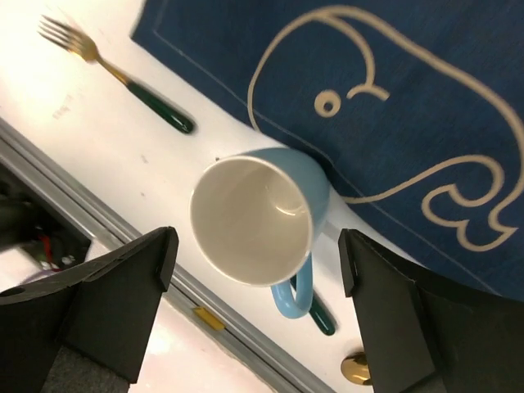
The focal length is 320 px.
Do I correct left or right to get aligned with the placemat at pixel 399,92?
right
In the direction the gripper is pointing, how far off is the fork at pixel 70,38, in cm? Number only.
25.9
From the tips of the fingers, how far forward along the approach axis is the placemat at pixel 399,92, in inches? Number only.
4.9
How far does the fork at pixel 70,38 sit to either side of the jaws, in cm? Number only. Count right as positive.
-20.7
